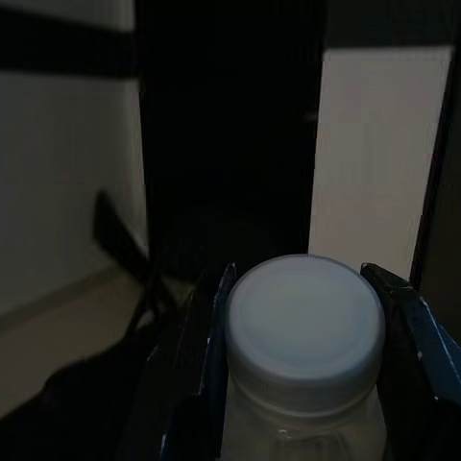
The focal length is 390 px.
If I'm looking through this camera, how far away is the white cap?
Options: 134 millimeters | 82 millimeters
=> 82 millimeters
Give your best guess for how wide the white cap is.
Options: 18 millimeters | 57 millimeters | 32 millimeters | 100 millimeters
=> 32 millimeters
